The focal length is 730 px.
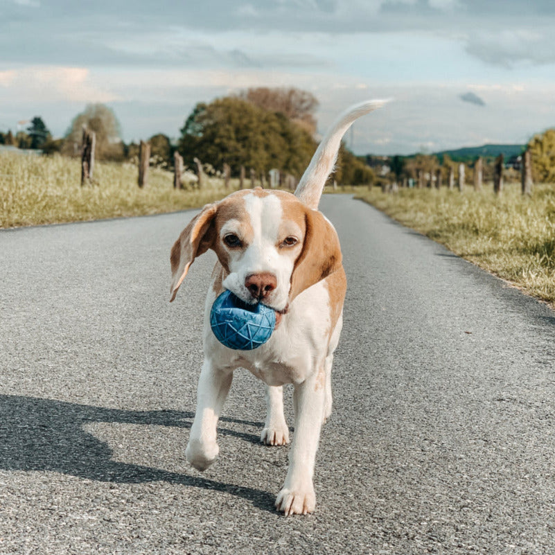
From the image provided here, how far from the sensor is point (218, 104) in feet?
145

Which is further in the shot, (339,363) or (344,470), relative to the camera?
(339,363)

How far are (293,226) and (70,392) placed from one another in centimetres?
196

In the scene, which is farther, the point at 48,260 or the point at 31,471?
the point at 48,260

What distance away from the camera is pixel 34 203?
48.5ft

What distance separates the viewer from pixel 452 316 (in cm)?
661

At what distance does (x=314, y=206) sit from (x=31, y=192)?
12707 millimetres

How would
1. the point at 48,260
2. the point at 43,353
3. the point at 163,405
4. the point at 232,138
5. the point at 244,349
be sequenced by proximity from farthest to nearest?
the point at 232,138
the point at 48,260
the point at 43,353
the point at 163,405
the point at 244,349

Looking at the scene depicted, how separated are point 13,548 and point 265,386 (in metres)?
2.00

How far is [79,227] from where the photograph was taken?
12.9 m

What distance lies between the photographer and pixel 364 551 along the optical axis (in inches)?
95.6

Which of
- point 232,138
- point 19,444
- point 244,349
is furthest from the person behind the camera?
point 232,138

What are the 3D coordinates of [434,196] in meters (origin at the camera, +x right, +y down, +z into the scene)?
(6.56, -3.40, 30.48)

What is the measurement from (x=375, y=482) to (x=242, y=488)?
0.55 metres

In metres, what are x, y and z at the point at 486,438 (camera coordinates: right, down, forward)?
(1.01, 0.78, 3.54)

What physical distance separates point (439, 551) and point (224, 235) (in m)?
1.32

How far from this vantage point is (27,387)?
4.05m

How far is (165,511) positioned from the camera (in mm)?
2646

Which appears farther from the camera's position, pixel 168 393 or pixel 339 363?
pixel 339 363

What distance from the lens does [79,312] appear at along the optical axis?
6.11 meters

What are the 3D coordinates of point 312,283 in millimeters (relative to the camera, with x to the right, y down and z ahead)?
(135, 22, 2828)

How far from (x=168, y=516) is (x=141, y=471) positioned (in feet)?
1.42

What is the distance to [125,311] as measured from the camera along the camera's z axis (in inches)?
246
